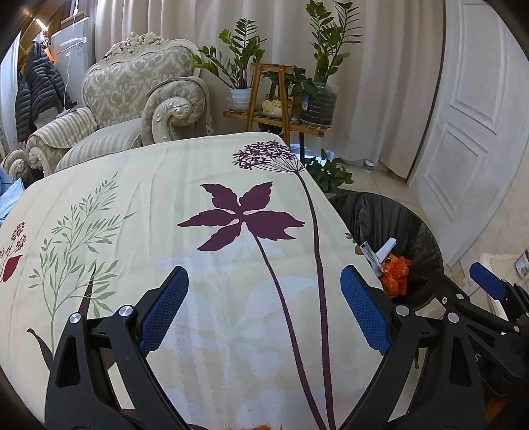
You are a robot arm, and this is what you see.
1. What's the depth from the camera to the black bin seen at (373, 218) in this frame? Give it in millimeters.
389 mm
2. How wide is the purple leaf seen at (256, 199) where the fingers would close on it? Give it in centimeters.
3.9 cm
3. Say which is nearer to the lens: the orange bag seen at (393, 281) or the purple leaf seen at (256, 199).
the purple leaf
